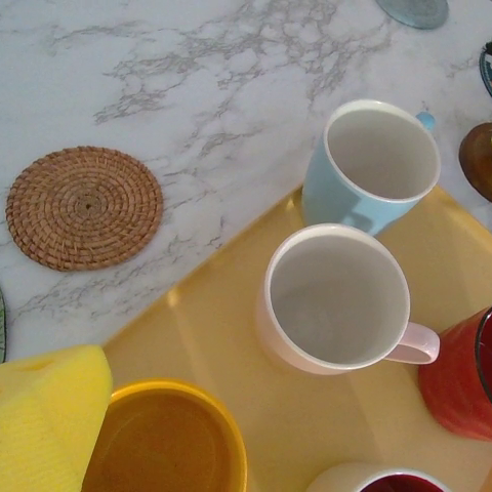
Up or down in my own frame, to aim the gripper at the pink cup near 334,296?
Down.
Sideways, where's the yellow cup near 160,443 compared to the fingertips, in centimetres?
Left by 9.3 cm.
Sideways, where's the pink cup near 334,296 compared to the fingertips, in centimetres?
Right by 1.6 cm.
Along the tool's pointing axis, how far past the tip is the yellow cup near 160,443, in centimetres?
8.2 cm.
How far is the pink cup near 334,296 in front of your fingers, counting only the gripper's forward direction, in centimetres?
16.7 cm.
